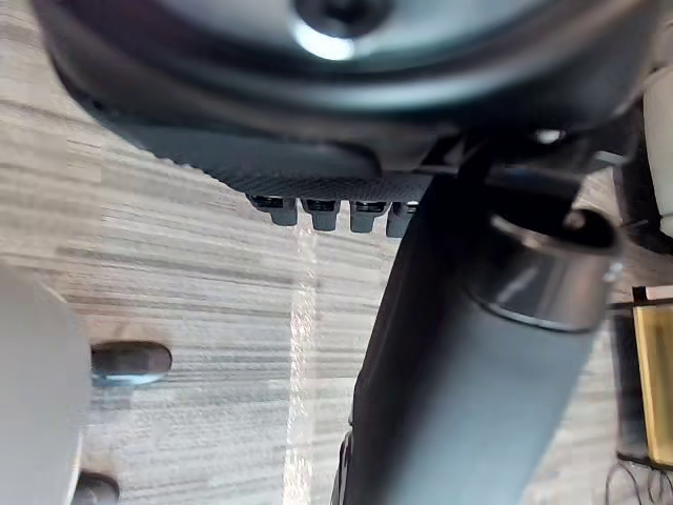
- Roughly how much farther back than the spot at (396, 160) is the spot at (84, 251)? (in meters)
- about 0.417 m
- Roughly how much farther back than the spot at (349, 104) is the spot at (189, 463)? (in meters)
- about 0.467 m
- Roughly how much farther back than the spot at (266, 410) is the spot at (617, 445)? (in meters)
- about 0.606 m
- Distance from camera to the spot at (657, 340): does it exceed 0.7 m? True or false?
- true
